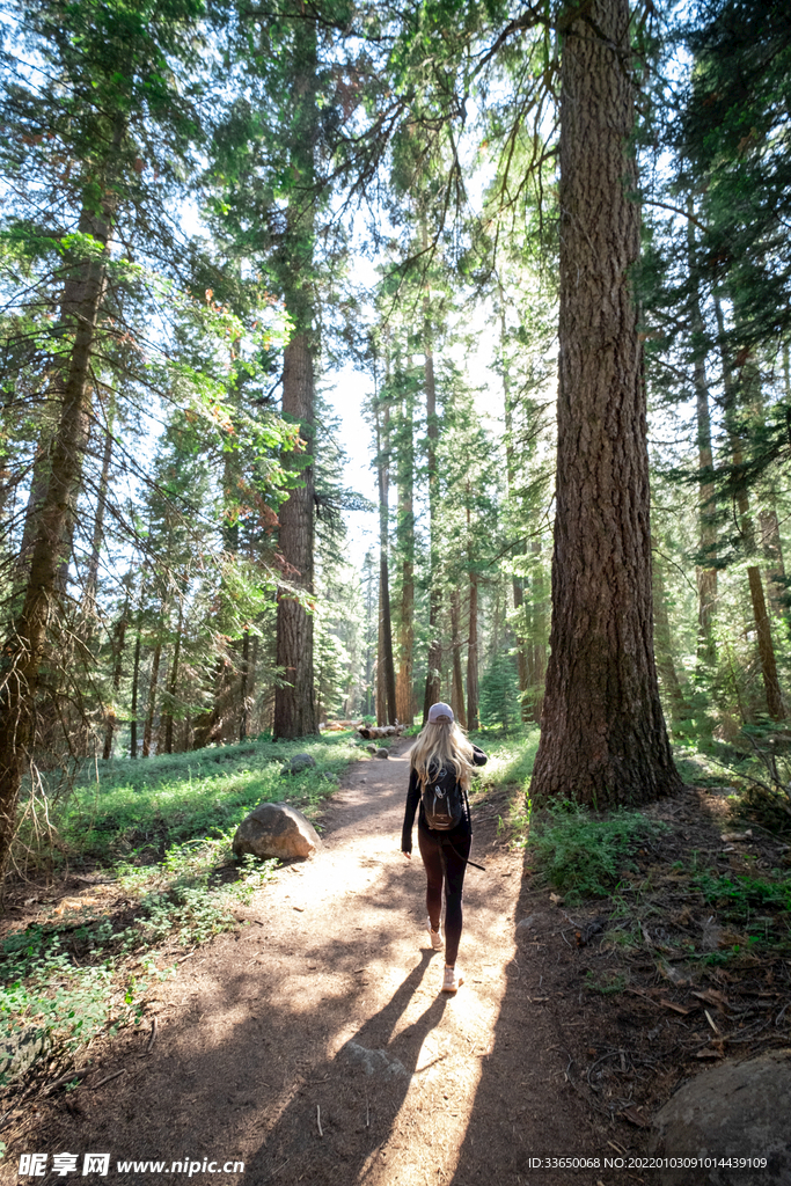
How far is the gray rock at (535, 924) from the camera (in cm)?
438.3
